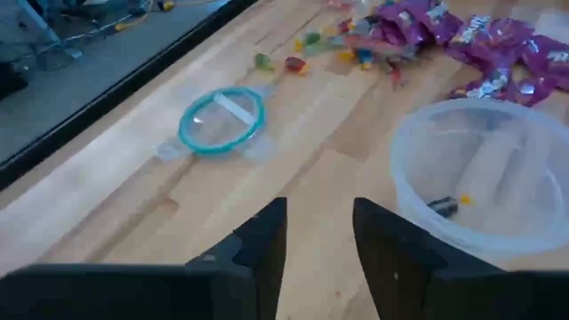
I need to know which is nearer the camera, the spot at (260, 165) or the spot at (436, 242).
The spot at (436, 242)

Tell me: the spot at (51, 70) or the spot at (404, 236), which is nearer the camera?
The spot at (404, 236)

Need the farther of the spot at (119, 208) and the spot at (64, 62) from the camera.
The spot at (64, 62)

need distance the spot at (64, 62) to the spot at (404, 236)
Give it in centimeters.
About 268.3 cm

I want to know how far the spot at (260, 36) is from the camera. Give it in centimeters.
About 45.1 cm

